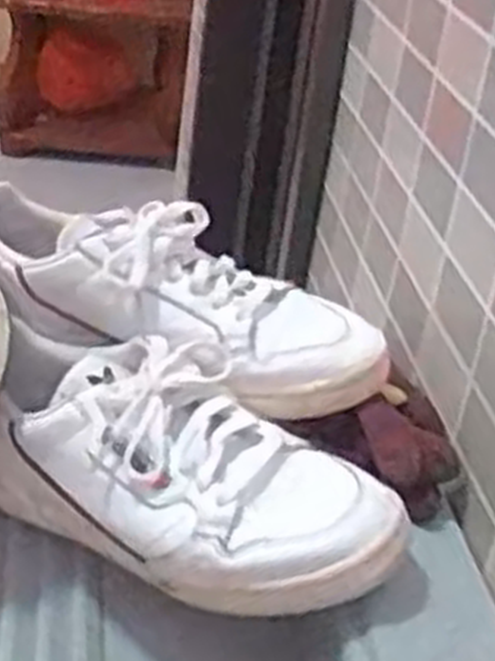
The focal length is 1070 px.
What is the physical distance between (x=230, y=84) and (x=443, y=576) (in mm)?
1003

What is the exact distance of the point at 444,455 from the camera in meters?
0.588

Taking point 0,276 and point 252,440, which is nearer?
point 252,440

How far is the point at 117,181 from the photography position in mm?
2591

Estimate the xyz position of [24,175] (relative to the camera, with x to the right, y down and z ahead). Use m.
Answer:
(-0.590, -0.410, 2.798)

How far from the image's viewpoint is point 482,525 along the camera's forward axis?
555mm

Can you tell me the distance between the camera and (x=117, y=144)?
2591mm

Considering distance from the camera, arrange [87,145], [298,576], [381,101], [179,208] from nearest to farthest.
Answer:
1. [298,576]
2. [179,208]
3. [381,101]
4. [87,145]

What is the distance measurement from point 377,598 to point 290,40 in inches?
39.36

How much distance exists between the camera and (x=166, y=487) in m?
0.527

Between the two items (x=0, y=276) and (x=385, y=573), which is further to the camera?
(x=0, y=276)

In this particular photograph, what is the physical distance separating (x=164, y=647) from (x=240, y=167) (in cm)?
96.5

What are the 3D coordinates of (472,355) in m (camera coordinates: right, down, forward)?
(0.120, 0.013, 0.577)

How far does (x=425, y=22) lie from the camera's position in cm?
65.5

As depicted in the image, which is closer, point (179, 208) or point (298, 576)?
point (298, 576)

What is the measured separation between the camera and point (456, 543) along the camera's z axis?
572 millimetres

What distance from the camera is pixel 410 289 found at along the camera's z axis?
2.218ft

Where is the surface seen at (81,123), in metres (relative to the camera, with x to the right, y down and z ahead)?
(-0.405, -0.503, 2.578)

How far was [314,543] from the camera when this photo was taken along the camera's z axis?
1.667 ft

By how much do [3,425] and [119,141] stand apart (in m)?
2.079

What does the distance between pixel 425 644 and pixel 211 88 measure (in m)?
1.061

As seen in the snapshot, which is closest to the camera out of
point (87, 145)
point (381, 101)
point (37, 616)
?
point (37, 616)
